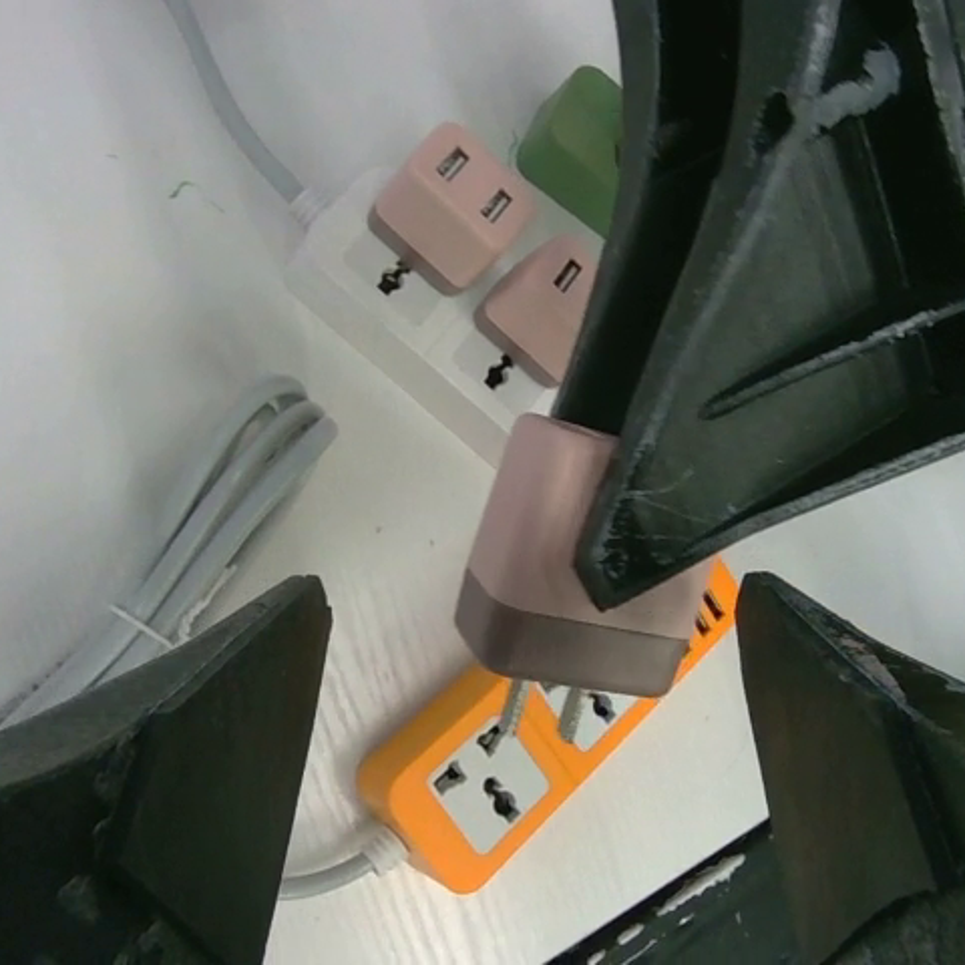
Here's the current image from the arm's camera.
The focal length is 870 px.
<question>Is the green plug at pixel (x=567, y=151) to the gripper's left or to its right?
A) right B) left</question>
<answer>A)</answer>
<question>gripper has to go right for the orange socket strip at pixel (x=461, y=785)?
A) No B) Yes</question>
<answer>A)</answer>
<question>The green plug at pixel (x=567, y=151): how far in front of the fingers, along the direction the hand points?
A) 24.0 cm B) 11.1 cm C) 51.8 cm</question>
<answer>A)</answer>
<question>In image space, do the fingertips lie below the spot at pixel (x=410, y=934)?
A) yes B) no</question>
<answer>B)</answer>
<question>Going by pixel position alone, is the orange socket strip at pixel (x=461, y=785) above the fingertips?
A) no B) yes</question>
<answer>A)</answer>
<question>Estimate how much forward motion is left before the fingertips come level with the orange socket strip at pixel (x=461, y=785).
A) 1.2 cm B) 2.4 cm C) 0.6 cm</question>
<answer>B)</answer>
